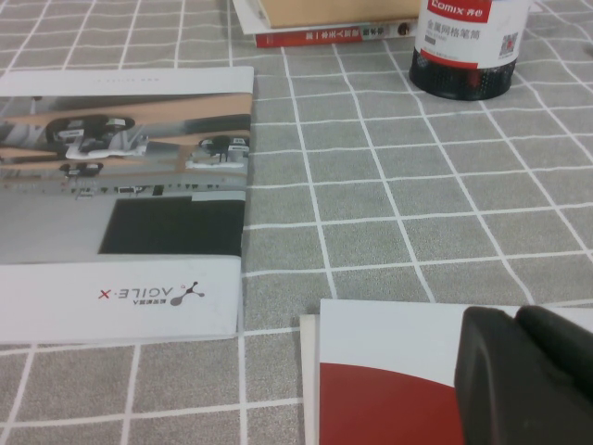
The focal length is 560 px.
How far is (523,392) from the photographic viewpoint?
78 mm

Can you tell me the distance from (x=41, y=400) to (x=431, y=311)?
184 millimetres

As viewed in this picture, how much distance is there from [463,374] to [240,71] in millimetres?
404

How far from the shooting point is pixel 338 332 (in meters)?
0.267

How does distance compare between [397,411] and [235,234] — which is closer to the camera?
[397,411]

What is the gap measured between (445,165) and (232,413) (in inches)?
8.77

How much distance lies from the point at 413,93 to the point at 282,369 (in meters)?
0.279

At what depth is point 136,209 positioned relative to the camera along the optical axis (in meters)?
0.341

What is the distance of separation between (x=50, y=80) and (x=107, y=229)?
0.216m

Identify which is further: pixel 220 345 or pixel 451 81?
pixel 451 81

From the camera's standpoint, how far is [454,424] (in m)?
0.231

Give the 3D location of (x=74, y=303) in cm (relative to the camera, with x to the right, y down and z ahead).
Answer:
(-11.0, 3.7, 28.7)

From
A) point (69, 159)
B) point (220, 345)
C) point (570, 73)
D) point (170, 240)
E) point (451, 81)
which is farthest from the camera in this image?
point (570, 73)

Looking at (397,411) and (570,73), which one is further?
(570,73)

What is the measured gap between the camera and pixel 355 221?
1.099ft

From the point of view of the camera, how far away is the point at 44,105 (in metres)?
0.441

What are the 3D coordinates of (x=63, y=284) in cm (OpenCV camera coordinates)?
(-11.9, 2.8, 29.7)

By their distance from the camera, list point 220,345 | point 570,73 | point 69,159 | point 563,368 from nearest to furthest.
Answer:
1. point 563,368
2. point 220,345
3. point 69,159
4. point 570,73

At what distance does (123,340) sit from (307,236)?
116 mm

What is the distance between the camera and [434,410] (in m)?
0.236

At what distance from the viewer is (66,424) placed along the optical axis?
239 millimetres

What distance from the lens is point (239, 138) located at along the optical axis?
0.398 m

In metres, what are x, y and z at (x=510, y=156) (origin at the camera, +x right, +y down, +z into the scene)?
(0.149, -0.050, 0.383)
